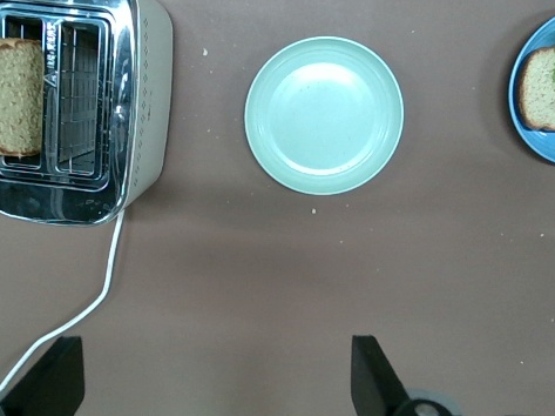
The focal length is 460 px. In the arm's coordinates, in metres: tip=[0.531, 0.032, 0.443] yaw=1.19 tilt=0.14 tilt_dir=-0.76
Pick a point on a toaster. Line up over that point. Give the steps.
Toaster: pixel (144, 86)
Where the gripper would land: (257, 149)
Offset right in the image ~ -0.106 m
Offset up in the image ~ 0.086 m
Image right, in the arm's axes = (cos(yaw), sin(yaw)) = (cos(1.19), sin(1.19)) = (0.372, 0.928)
Image up, in the arm's axes = (-sin(yaw), cos(yaw)) = (-0.928, 0.372)
Move = offset right * image right + offset up * image up = -0.106 * (0.372, 0.928) + 0.086 * (-0.928, 0.372) = (-0.119, -0.066) m
Goal = tip + move = (0.531, 0.032) + (-0.119, -0.066) = (0.412, -0.034) m
Distance to move = sqrt((-0.119)**2 + (-0.066)**2) = 0.136 m
Lined up already (within 0.02 m)? 0.136 >= 0.02, so no
